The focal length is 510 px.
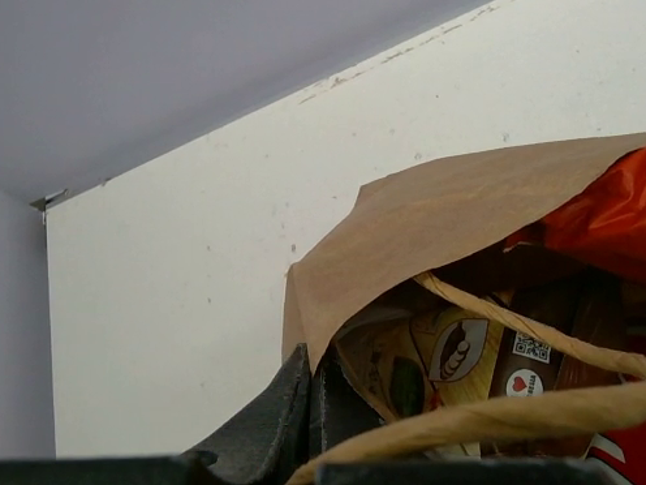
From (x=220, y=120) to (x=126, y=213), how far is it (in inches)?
6.48

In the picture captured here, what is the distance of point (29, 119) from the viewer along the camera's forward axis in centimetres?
60.7

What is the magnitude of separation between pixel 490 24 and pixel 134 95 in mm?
424

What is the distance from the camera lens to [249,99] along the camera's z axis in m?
0.656

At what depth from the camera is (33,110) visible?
598 mm

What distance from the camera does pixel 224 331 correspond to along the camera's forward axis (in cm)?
52.7

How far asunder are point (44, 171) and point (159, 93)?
0.195 m

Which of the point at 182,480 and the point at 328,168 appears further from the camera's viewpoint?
the point at 328,168

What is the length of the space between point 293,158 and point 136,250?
217 mm

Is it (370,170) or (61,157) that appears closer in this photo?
(370,170)

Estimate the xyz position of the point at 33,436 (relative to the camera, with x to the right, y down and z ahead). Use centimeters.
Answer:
(-31.0, 20.8, 54.4)

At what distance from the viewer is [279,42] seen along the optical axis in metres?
0.607

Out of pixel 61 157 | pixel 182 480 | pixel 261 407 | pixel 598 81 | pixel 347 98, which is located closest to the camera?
pixel 182 480

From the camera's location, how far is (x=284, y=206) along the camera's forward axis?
22.37 inches

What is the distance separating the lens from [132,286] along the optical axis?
591 millimetres

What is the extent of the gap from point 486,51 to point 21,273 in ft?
2.033

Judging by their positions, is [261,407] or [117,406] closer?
[261,407]

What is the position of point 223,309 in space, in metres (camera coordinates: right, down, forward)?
(-0.105, 0.071, 0.538)

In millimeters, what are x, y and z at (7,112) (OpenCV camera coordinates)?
(-356, -146, 591)

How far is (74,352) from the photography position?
1.895ft

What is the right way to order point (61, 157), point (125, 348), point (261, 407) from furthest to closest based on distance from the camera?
point (61, 157) → point (125, 348) → point (261, 407)

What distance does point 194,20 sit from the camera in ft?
1.829

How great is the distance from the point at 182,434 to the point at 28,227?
38.9 cm
